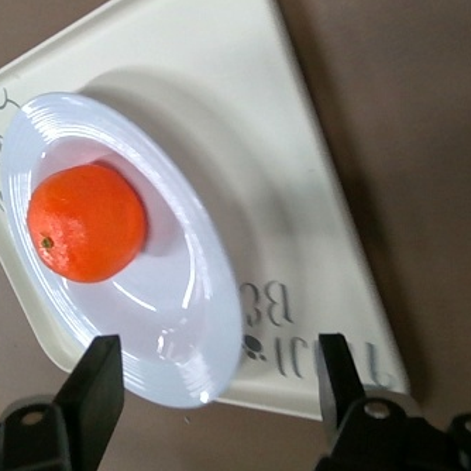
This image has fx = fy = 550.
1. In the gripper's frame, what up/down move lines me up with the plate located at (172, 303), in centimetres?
6.8 down
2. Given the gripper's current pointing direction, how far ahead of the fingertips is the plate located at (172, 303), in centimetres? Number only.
21.2
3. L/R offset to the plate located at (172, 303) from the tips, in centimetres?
4.5 to the left
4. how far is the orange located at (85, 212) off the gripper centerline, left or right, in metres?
0.088 to the left
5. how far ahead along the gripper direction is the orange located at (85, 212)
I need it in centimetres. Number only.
16.1
